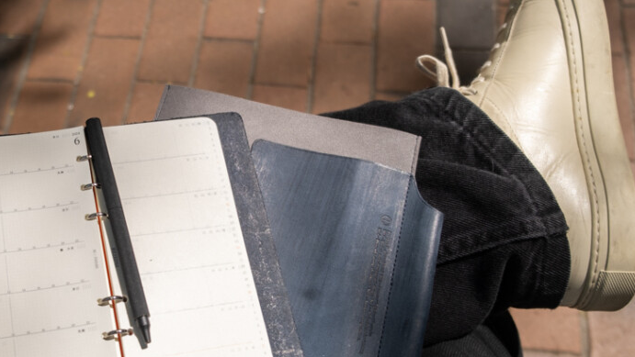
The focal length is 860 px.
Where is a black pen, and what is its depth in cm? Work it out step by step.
Position in the image: (118, 225)
Opposite edges: (89, 118), (147, 341)
Size in pixels = sqrt((147 - 89)^2 + (341 - 118)^2) = 230 px
Physical size ≈ 13.4 cm
Distance from the camera = focal length * physical size / size in pixels = 860 * 13.4 / 230 = 50.1 cm
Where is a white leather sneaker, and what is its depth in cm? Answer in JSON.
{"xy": [563, 109], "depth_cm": 67.4}
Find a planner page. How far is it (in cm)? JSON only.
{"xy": [28, 283], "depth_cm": 49.3}
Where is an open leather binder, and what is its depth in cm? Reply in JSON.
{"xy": [86, 280], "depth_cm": 49.1}
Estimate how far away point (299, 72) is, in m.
0.88
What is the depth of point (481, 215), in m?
0.57
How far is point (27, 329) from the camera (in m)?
0.48
